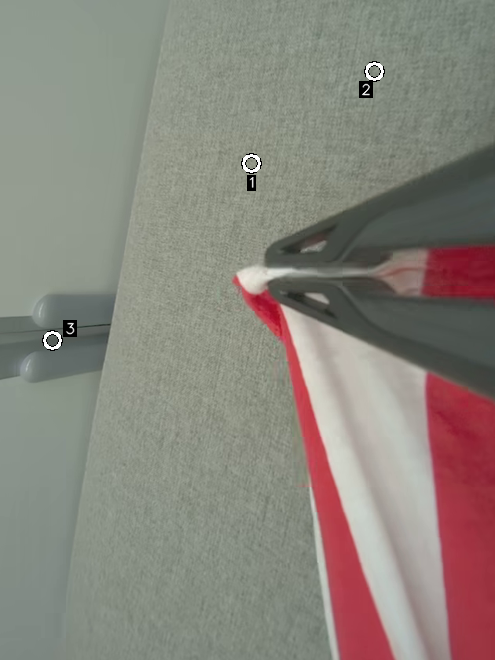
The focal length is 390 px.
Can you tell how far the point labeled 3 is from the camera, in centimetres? Depth: 47.4 cm.
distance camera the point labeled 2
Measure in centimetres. Estimated at 13.6 cm.
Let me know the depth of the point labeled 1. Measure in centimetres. Its depth is about 16.4 cm.
